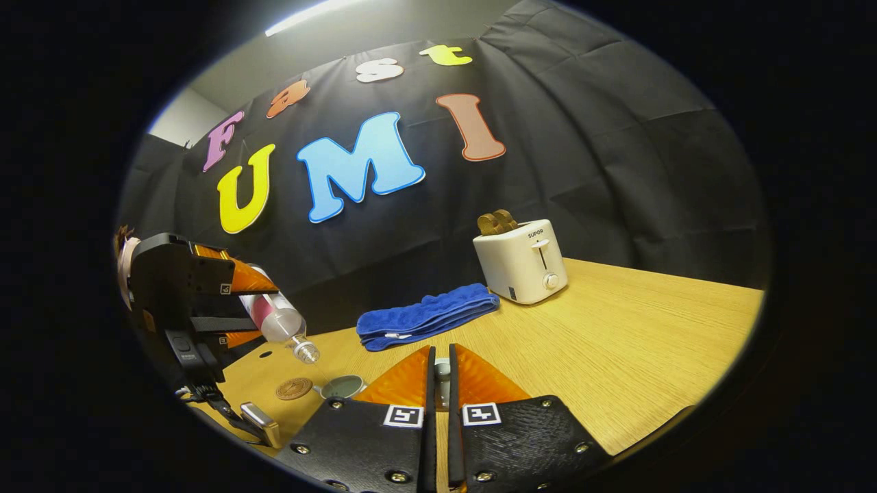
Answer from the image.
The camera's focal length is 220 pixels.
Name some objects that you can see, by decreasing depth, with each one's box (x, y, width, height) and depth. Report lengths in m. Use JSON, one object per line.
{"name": "brown letter I", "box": [436, 94, 70, 68], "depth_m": 0.631}
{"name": "blue letter M", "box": [297, 112, 128, 111], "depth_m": 0.592}
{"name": "blue towel", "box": [356, 283, 143, 68], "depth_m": 0.440}
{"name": "white toaster", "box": [473, 219, 94, 86], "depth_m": 0.380}
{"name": "round wooden coaster", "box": [275, 377, 37, 23], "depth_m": 0.255}

